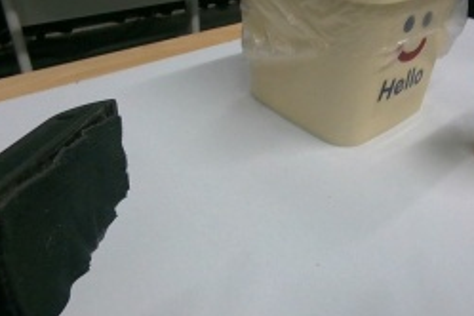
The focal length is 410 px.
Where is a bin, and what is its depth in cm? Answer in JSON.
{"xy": [353, 0], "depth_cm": 29.0}
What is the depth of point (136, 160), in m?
0.326
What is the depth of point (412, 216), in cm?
29.2
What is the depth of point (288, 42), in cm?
34.7
